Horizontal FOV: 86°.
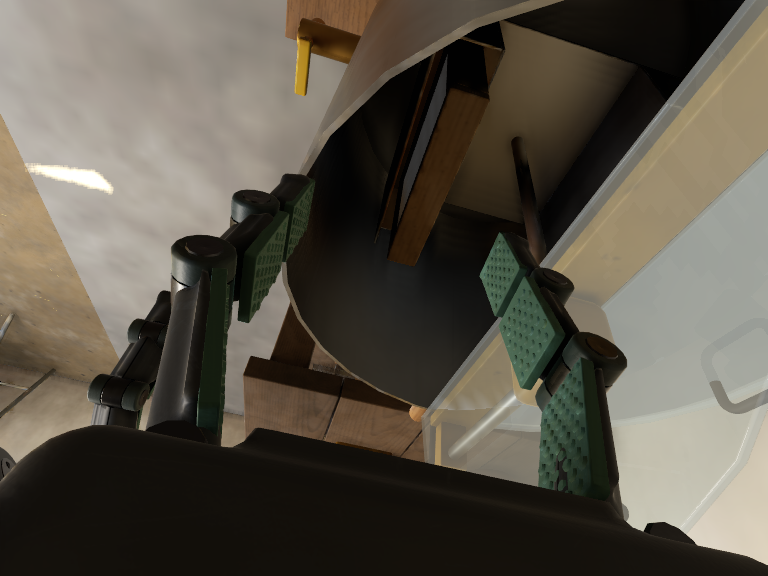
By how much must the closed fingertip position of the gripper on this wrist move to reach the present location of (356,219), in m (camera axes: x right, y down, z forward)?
(-0.042, -0.071, 0.355)

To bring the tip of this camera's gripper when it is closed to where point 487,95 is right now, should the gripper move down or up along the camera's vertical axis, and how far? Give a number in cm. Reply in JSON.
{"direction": "up", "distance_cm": 12.9}

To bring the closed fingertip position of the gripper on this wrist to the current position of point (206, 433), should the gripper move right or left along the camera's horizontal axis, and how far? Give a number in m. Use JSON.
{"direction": "left", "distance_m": 0.038}

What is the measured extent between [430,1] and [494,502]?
10.93 inches

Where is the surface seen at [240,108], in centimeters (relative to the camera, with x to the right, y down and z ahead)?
(-44.1, -55.2, 126.2)

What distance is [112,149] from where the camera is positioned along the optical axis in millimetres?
1429

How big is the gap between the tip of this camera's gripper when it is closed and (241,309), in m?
0.073

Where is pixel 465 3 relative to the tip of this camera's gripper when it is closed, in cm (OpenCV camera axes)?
(3.3, -12.4, 3.4)

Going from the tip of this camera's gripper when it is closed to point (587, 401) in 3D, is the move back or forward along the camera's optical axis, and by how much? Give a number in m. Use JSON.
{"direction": "back", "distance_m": 0.073}

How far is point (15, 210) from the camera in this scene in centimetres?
171.2

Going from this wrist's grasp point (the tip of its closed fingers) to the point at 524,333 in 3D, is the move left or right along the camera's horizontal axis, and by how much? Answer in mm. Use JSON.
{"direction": "right", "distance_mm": 40}

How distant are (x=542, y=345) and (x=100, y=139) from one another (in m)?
1.718

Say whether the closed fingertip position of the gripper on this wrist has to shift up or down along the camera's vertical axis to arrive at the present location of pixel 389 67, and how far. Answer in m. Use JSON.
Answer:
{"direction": "up", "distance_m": 0.092}

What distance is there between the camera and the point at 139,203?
5.253 ft

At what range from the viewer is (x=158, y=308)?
270mm

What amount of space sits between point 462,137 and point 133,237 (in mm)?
1816

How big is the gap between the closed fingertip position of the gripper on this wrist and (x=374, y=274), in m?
0.353

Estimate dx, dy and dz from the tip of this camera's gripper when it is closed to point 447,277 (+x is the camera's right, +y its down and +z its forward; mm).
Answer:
(87, 1, 439)

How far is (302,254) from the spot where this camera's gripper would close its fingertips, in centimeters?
20.8

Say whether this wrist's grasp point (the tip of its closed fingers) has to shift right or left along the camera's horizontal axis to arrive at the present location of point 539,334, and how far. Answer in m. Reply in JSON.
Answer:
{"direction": "right", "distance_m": 0.041}
